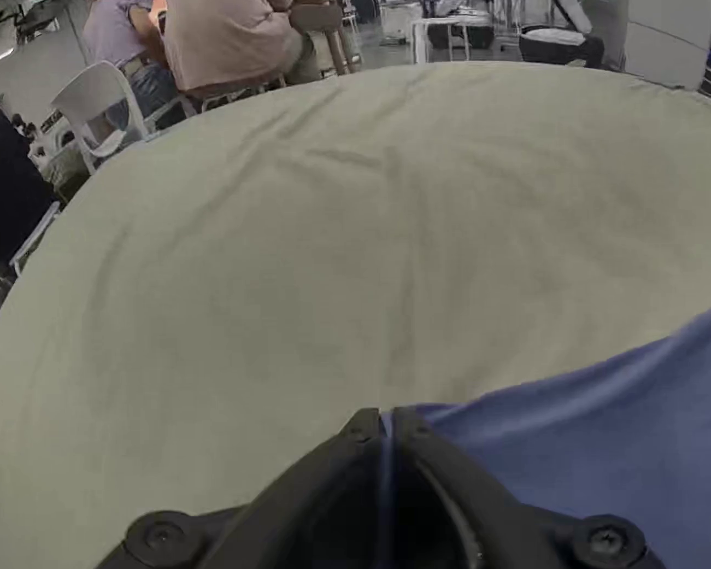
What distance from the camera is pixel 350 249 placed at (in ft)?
0.672

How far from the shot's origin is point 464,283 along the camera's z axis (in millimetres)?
169

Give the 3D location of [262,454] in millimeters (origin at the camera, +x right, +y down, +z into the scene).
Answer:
(-47, 82, 134)

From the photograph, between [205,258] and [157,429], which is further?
[205,258]

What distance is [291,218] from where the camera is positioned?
0.242m

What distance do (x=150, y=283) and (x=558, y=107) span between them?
49.5 centimetres

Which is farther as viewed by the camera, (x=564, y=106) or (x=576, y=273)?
(x=564, y=106)

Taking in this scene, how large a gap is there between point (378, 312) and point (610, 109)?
1.455 ft

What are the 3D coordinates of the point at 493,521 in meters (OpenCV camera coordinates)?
(0.028, 0.051, 0.050)

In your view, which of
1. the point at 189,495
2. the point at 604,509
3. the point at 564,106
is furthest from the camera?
the point at 564,106

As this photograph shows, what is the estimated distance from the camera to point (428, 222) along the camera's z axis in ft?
0.677

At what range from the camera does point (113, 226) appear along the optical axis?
0.342 metres

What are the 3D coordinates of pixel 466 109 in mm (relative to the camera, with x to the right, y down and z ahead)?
(130, -210, 318)

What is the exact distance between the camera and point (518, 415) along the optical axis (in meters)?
0.120

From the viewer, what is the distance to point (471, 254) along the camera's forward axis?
181 millimetres

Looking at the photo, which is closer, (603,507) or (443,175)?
(603,507)

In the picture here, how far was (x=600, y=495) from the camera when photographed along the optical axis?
85 millimetres

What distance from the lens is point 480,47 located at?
2298 millimetres

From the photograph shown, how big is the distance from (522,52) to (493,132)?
256.6 centimetres

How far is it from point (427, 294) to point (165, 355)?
0.575 feet

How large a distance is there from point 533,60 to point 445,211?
2626 millimetres

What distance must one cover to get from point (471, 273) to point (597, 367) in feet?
0.289

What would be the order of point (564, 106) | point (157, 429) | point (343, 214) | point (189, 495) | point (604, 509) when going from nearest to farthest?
point (604, 509) < point (189, 495) < point (157, 429) < point (343, 214) < point (564, 106)
